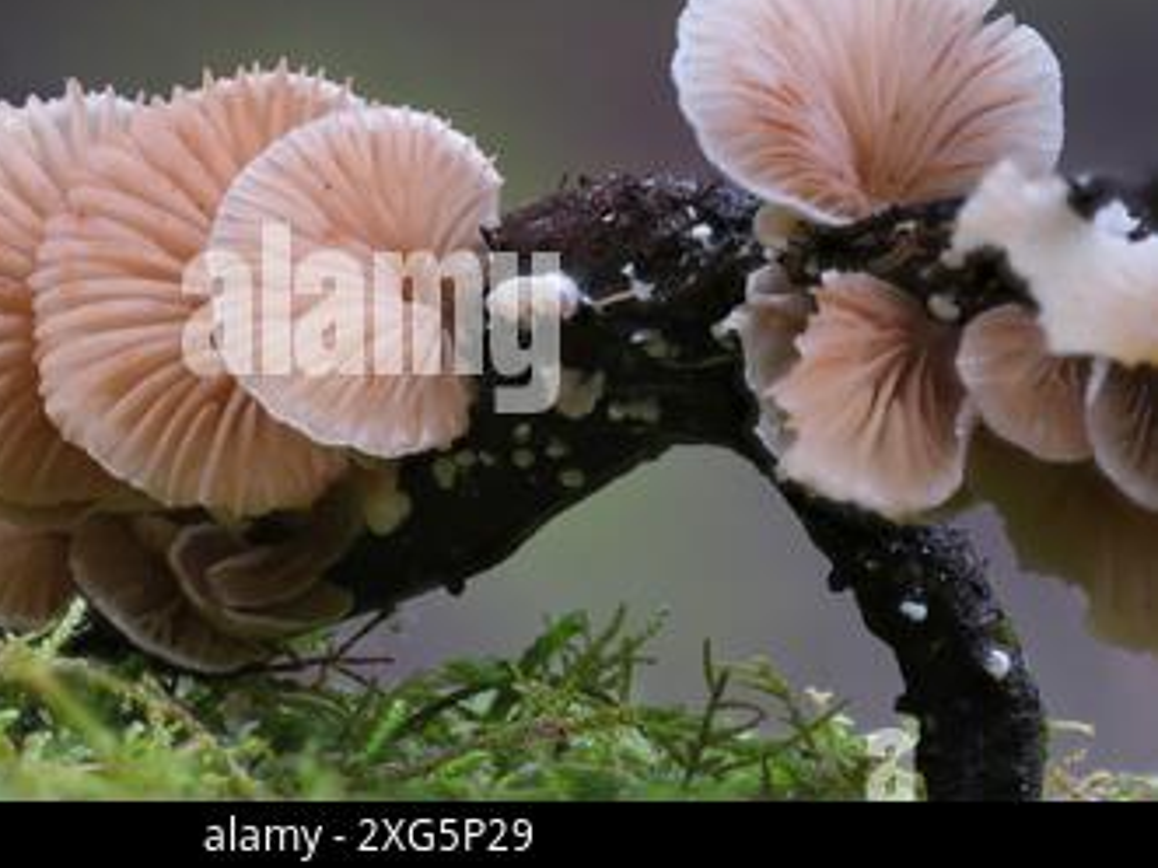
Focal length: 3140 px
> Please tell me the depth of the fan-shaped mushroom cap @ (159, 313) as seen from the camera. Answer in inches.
5.3 in.
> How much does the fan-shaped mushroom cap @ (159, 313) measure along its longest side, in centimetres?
1.7 cm.
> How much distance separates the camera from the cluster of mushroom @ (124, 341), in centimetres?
13.3 cm.
